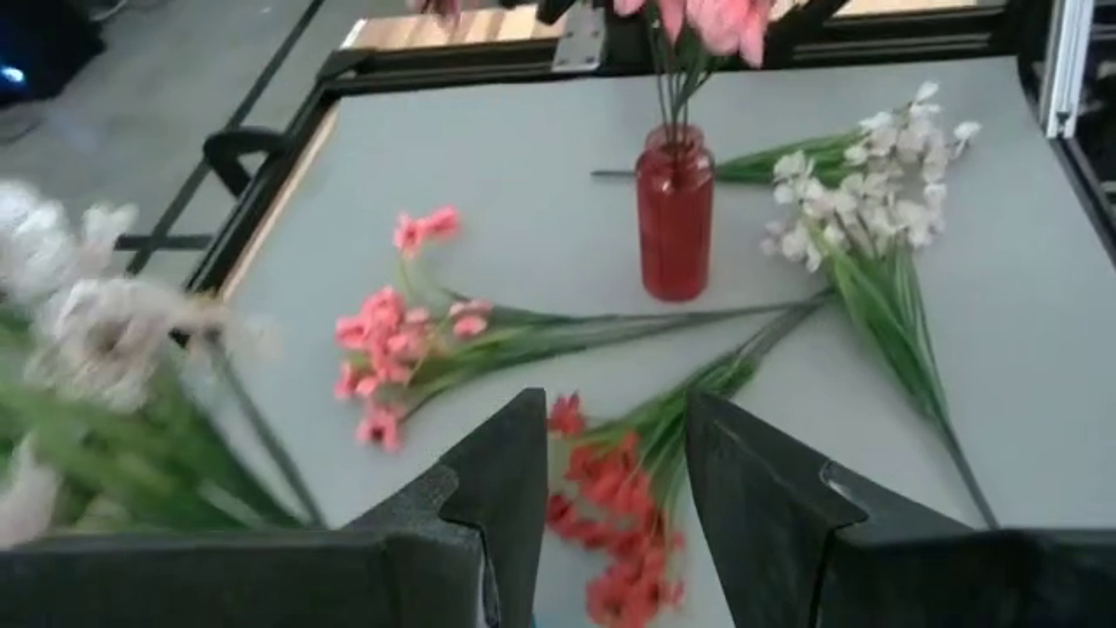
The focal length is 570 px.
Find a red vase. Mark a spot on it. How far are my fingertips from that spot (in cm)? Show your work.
Where the fingertips would meet: at (615, 418), depth ≈ 11.0 cm
Red vase: at (675, 157), depth ≈ 35.1 cm
Ahead = object depth - fingertip depth = 35.1 - 11.0 = 24.1 cm
Right of the fingertips ≈ 6.0 cm
Down from the fingertips ≈ -12.0 cm
Distance = sqrt(ahead^2 + right^2 + down^2) = sqrt(24.1^2 + 6.0^2 + (-12.0)^2) = 27.6 cm
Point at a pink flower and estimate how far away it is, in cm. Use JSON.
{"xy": [471, 323], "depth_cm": 44.1}
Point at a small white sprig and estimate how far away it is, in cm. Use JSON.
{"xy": [858, 215], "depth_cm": 42.0}
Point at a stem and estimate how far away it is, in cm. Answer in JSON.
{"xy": [262, 433], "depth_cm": 42.2}
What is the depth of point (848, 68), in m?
0.553
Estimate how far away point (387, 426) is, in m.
0.404
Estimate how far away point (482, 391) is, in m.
0.419
